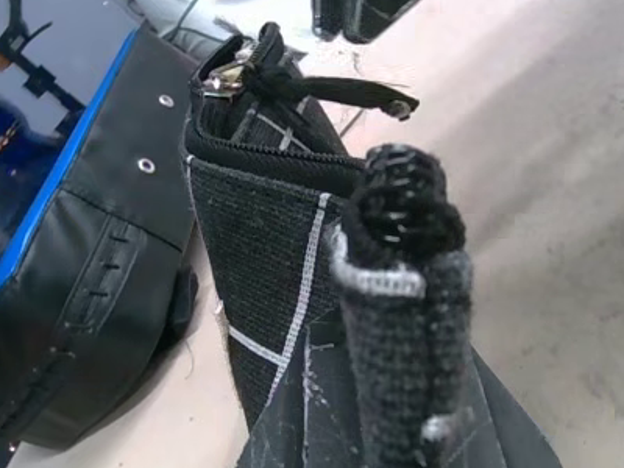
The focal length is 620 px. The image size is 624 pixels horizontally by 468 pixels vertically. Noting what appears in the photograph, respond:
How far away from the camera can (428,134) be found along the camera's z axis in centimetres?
33.5

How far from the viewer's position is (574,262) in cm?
19.5

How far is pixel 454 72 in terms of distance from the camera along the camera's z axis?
1.190 ft

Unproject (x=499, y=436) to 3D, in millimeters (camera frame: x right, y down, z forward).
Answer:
(22, 23, 69)

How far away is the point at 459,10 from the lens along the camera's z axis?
423 mm

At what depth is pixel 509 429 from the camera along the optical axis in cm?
7.0

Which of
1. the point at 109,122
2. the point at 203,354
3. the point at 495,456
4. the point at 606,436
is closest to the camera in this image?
the point at 495,456

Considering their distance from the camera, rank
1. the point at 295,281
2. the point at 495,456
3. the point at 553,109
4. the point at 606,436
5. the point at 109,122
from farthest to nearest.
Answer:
the point at 109,122, the point at 553,109, the point at 606,436, the point at 295,281, the point at 495,456

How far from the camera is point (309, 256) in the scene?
105 mm

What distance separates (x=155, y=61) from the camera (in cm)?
54.8

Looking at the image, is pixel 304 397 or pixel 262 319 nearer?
pixel 304 397

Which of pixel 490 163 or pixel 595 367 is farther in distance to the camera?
pixel 490 163

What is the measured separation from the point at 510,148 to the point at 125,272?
245mm

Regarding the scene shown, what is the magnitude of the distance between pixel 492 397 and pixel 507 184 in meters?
0.189

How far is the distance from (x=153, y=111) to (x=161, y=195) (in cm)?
8.9

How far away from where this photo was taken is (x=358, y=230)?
0.206 feet

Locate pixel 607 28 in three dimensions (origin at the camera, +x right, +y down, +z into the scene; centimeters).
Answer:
(12.6, -8.7, 27.1)

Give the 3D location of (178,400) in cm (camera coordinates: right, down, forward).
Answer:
(-7.9, 9.9, 35.8)

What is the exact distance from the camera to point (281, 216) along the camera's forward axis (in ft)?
0.360

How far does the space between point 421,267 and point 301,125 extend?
0.365 feet

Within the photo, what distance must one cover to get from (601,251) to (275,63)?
11.3 cm

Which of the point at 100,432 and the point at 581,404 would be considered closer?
the point at 581,404

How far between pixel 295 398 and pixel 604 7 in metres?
0.278
